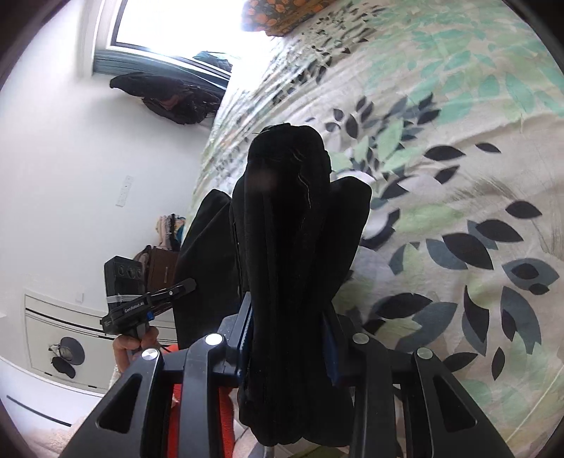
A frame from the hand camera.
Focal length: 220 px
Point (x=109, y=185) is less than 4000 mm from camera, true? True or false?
True
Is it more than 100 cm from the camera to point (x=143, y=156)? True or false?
True
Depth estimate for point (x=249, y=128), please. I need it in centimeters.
Roughly 54.8 cm
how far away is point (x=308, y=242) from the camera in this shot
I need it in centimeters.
Roughly 8.9 cm
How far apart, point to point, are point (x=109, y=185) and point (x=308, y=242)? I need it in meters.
Roughly 2.426 m
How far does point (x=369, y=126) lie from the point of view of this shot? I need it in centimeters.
Roughly 22.1 cm
